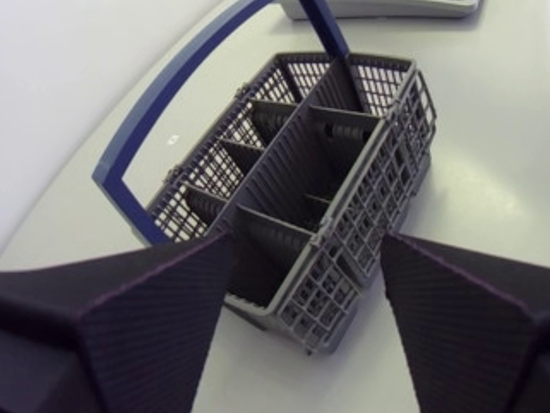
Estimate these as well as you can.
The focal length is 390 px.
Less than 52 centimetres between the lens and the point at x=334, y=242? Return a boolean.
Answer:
true
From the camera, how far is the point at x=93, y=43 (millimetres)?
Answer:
675 millimetres
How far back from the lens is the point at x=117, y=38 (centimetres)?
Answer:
71.3 centimetres
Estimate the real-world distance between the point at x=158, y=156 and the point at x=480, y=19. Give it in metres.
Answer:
0.507 metres
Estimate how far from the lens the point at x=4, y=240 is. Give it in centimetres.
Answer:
62.9 centimetres
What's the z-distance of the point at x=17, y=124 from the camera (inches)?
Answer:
23.8 inches
